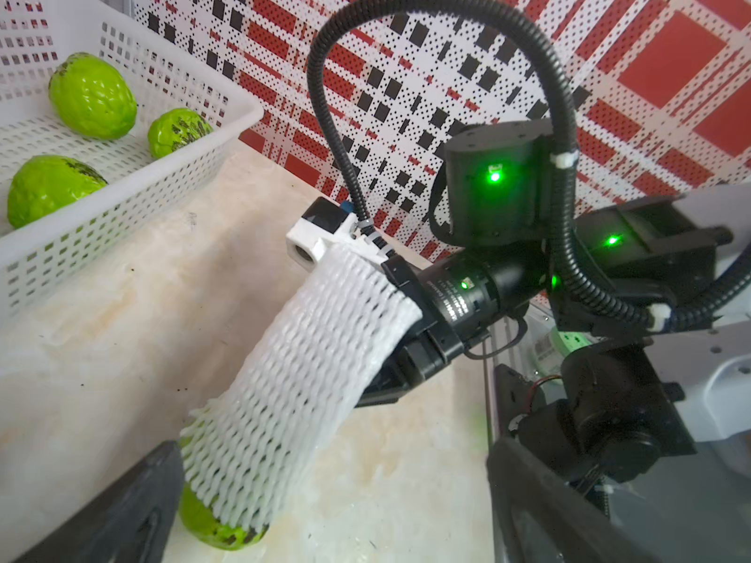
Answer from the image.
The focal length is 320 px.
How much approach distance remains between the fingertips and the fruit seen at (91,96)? 29.9 centimetres
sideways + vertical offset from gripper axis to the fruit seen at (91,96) 24.6 centimetres to the left, 9.7 centimetres up
